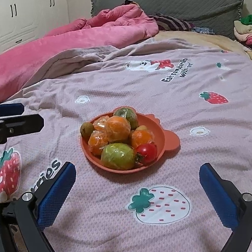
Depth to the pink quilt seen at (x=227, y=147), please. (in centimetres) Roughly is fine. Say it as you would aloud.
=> Twenty-two centimetres
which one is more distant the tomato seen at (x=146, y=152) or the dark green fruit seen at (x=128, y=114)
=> The dark green fruit
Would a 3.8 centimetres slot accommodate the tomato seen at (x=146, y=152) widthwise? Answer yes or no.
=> Yes
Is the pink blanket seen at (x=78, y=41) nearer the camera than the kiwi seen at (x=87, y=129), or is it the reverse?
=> The kiwi
